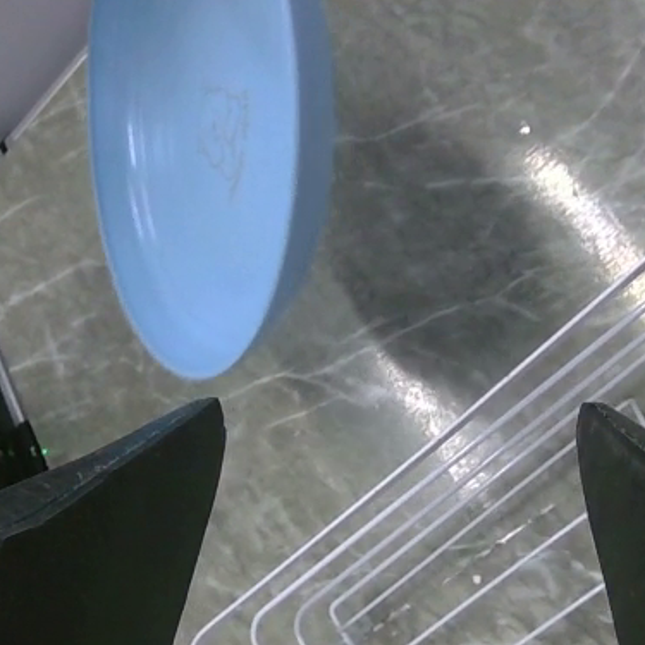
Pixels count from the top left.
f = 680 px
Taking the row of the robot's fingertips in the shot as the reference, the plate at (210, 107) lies above it.
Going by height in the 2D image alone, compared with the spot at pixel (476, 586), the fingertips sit higher.
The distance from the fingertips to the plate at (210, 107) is 7.5 in.
